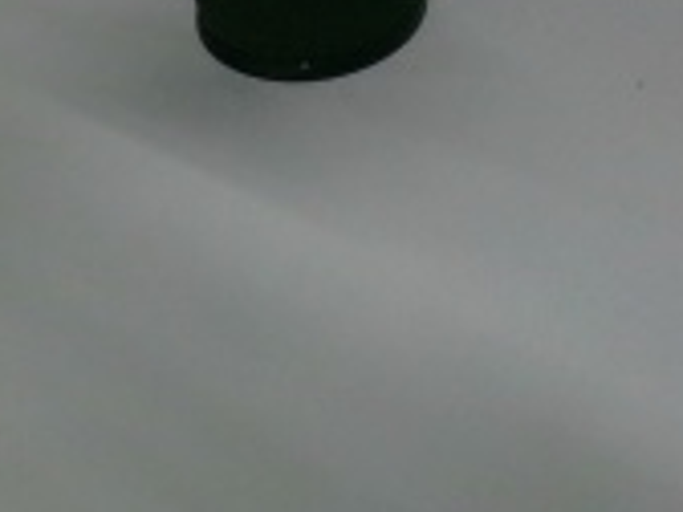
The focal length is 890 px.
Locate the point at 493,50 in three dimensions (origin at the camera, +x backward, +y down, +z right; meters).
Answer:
(-0.295, -0.068, 0.050)

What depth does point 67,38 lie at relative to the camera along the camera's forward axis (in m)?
0.321

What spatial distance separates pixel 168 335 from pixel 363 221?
0.210 feet

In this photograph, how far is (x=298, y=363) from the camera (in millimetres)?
227

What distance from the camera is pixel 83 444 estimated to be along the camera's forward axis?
217 millimetres

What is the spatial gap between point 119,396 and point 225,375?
0.091 feet

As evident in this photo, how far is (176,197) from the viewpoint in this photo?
266 mm

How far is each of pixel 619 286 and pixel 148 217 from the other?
0.439 feet

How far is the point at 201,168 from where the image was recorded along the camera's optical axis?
0.273 metres

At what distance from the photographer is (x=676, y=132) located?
266mm

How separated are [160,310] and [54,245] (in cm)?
4.4

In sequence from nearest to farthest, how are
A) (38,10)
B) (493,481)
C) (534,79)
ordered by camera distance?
(493,481) < (534,79) < (38,10)

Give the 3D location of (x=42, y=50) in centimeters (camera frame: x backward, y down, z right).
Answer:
(-31.8, -7.6, -11.1)

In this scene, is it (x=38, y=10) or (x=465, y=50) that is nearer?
(x=465, y=50)

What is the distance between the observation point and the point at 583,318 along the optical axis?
9.01 inches

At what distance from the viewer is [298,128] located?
0.281m

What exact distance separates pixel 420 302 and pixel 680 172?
85 mm

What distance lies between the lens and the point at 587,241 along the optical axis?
244 millimetres

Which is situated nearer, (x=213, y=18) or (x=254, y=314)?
(x=254, y=314)

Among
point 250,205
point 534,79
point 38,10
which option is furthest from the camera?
point 38,10

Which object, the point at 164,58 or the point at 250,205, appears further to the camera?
the point at 164,58

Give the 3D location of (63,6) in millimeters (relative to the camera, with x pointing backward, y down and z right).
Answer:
(-333, -97, -108)

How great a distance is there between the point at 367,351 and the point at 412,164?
0.218 feet
